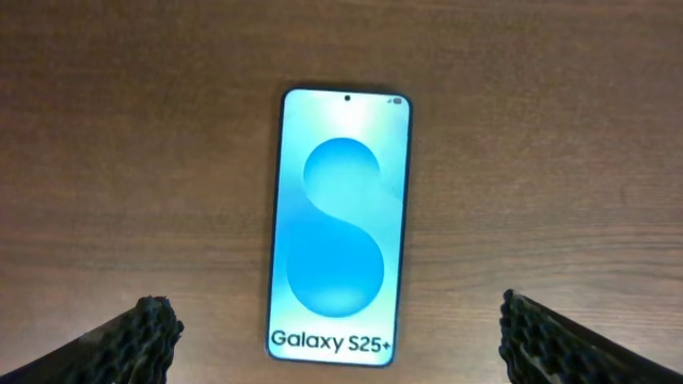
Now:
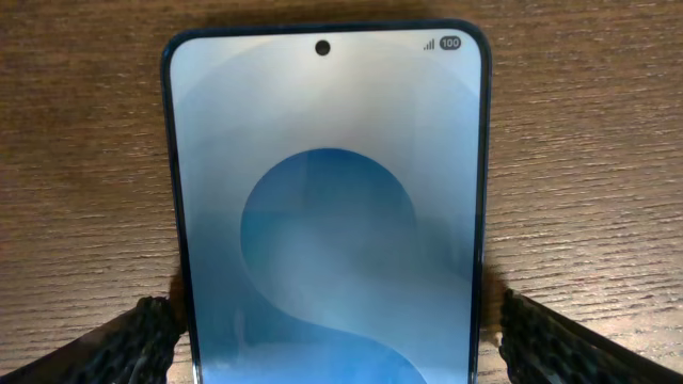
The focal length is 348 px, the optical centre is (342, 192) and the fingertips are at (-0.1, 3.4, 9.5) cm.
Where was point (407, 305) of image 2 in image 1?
[371, 208]
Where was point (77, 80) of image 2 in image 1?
[240, 102]
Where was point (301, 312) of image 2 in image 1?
[325, 208]
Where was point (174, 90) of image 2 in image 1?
[285, 109]
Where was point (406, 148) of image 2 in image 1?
[376, 141]
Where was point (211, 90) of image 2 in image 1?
[301, 110]
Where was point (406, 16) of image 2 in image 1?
[381, 89]
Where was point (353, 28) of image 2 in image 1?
[360, 91]
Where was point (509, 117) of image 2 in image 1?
[421, 135]
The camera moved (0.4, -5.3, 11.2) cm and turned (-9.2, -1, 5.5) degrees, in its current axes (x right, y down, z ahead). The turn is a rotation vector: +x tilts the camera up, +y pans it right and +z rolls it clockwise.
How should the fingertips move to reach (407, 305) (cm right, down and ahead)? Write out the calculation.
Same point in image 1: (371, 208)
Lens distortion: small
Without the rotation = (371, 208) rotated by (9.2, 1, -5.5) degrees = (376, 149)
Parallax in y = 149 - 305 = -156 px
Pixels from centre = 149 - 192 = -43 px
Depth = (focal length * move down - pixels from centre * move ahead) / parallax = (348 * (-5.3) - (-43) * 11.2) / (-156) = (-1844.4 - (-481.6)) / (-156) = -1362.8 / (-156) = 8.7 cm
Right of the camera = (x - centre x) * depth / focal length = (407 - 342) * 8.7 / 348 = 1.6 cm
Down from the camera = (y - centre y) * depth / focal length = (305 - 192) * 8.7 / 348 = 2.8 cm
From the fingertips = (right, down, depth) - fingertips = (1.6, 2.8, 8.7) - (-0.1, 3.4, 9.5) = (1.7, -0.6, -0.8) cm
Between the fingers? yes
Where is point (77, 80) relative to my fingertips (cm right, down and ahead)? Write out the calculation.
Same point in image 1: (240, 102)
Lens distortion: small
Without the rotation = (240, 102) rotated by (9.2, 1, -5.5) degrees = (230, 51)
Parallax in x = 230 - 77 = 153 px
Pixels from centre = 230 - 342 = -112 px
Depth = (focal length * move right - pixels from centre * move ahead) / parallax = (348 * 0.4 - (-112) * 11.2) / 153 = (139.2 - (-1254.4)) / 153 = 1393.6 / 153 = 9.1 cm
Right of the camera = (x - centre x) * depth / focal length = (77 - 342) * 9.1 / 348 = -6.9 cm
Down from the camera = (y - centre y) * depth / focal length = (80 - 192) * 9.1 / 348 = -2.9 cm
From the fingertips = (right, down, depth) - fingertips = (-6.9, -2.9, 9.1) - (-0.1, 3.4, 9.5) = (-6.8, -6.3, -0.4) cm
Between the fingers? no
